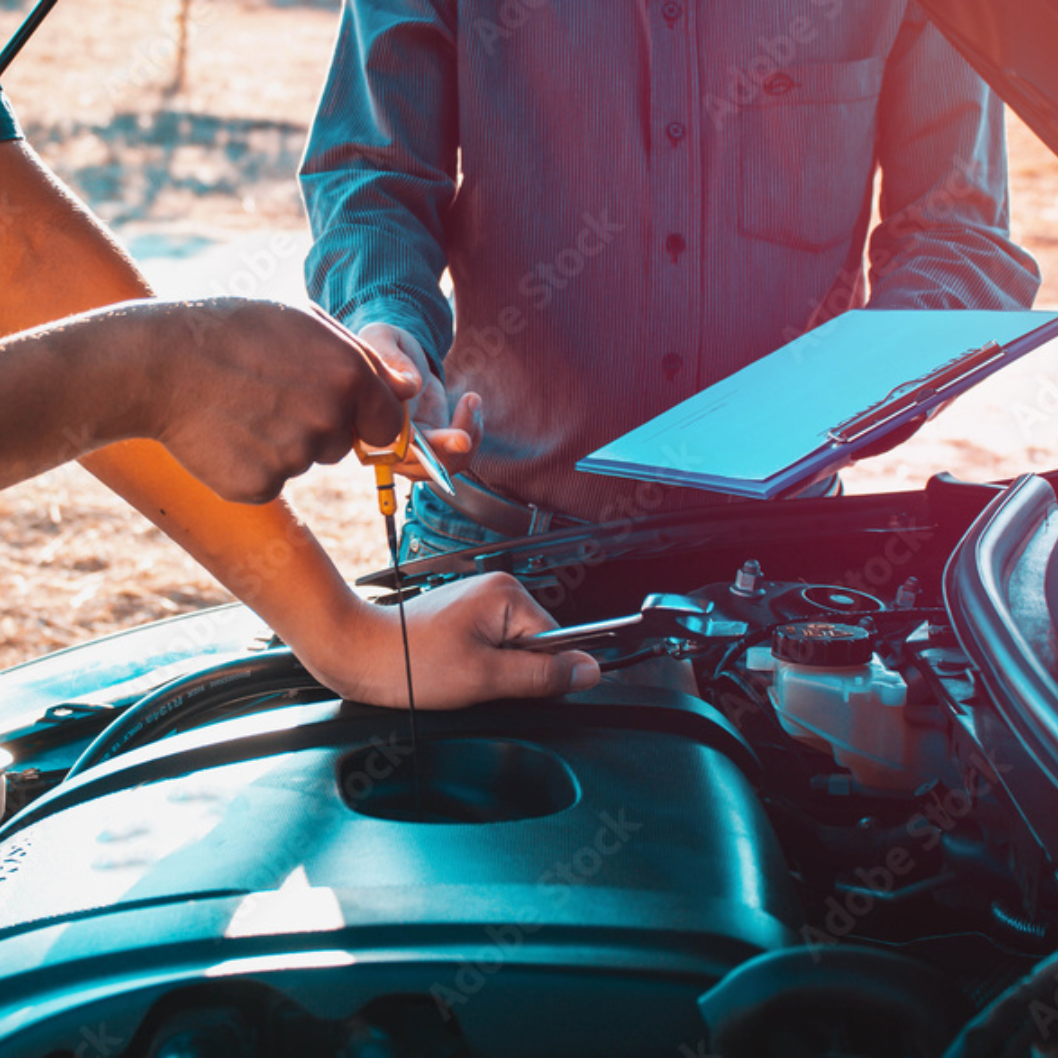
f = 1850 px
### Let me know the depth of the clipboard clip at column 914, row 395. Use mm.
Approximately 1041 mm.

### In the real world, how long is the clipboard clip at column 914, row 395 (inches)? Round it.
I'd guess 4 in.

